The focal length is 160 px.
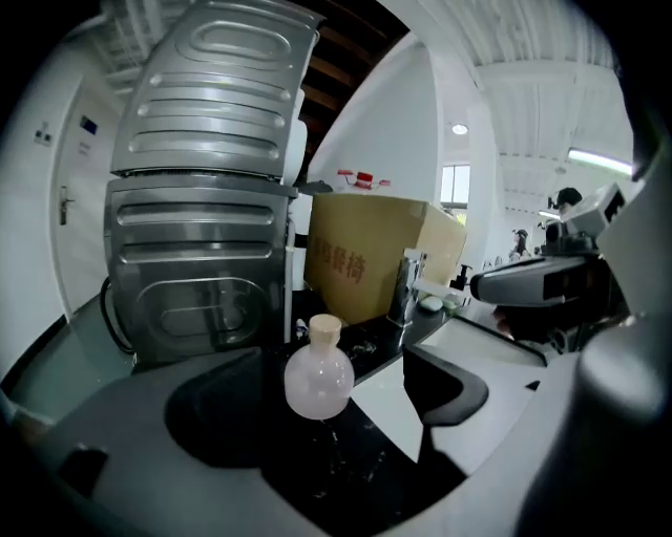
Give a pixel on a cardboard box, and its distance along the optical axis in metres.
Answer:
(369, 261), 0.461 metres

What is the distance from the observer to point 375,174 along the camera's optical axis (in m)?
1.104

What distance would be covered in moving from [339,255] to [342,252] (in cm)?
2.2

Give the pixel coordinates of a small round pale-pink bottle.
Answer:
[318,373]

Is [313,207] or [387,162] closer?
[313,207]

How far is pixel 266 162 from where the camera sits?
0.345 m

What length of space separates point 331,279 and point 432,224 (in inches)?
15.76

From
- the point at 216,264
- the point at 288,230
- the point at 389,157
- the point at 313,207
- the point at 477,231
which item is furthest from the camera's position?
the point at 477,231

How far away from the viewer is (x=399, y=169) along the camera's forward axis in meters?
0.930

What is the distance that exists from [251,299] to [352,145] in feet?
5.226

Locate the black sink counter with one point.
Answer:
(345, 471)

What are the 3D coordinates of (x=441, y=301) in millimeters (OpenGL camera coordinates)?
(336, -103, -446)

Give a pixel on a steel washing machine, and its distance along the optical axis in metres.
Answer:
(200, 211), 0.292 metres

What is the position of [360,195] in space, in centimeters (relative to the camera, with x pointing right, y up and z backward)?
(7.7, 22.9, -46.2)

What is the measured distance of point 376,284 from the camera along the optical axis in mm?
445

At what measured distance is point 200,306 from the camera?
0.342 metres

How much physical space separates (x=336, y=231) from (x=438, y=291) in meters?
0.398

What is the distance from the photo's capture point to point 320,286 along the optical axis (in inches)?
27.63

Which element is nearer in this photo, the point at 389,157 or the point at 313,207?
the point at 313,207

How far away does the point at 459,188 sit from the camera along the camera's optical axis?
2.694 metres

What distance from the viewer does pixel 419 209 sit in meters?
0.341
